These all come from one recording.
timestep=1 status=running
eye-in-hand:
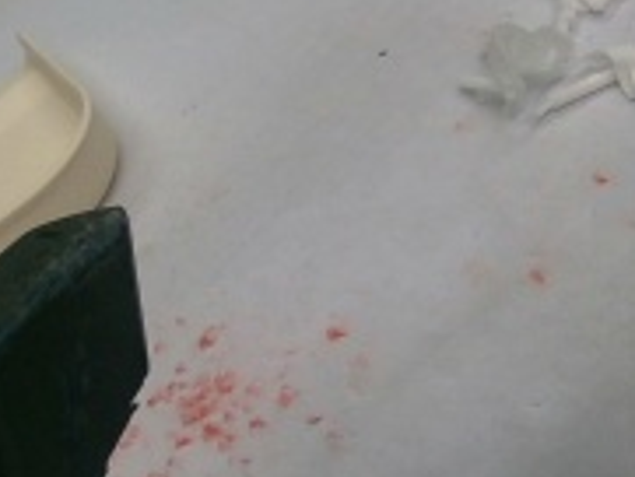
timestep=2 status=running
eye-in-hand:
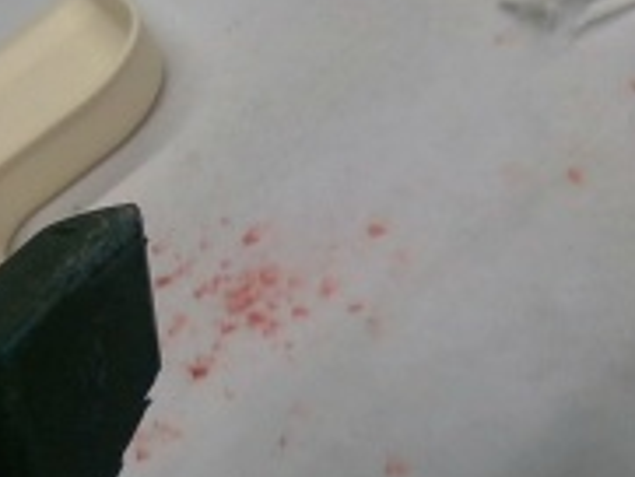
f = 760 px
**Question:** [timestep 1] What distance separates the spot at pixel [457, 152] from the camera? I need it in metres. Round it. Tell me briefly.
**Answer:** 0.19 m, roughly.

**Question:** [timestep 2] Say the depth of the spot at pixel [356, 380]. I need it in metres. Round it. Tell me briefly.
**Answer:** Roughly 0.15 m.

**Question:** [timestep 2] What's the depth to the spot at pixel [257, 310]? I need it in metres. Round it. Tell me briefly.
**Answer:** Somewhere near 0.17 m.

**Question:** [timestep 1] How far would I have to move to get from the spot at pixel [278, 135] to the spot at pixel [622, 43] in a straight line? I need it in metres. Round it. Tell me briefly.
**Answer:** About 0.10 m.

